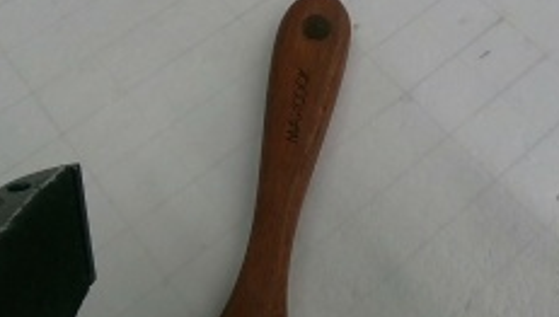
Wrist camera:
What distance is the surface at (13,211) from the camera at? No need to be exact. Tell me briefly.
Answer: Roughly 7 cm.
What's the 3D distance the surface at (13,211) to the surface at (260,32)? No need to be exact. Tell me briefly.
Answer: Roughly 13 cm in a straight line.
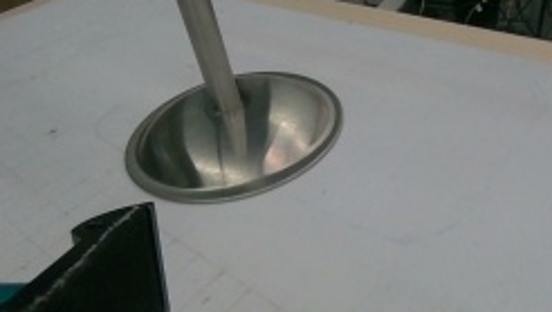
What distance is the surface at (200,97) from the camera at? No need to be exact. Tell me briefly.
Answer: Roughly 37 cm.
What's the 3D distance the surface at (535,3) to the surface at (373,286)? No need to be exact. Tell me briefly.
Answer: Roughly 165 cm in a straight line.
